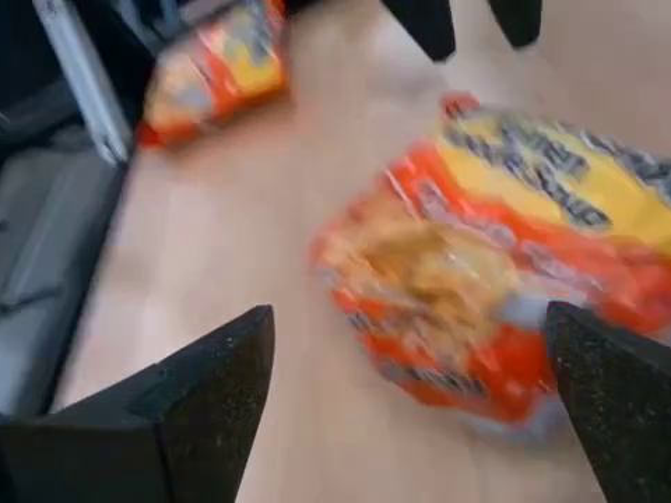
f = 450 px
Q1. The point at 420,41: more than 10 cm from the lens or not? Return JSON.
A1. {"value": true}

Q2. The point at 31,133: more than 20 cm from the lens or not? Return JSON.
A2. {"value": true}

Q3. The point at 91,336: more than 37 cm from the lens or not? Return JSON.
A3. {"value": false}

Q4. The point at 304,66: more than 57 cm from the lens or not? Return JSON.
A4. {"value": false}

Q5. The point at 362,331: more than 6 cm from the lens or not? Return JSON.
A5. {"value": true}

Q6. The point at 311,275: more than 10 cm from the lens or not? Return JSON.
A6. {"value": true}

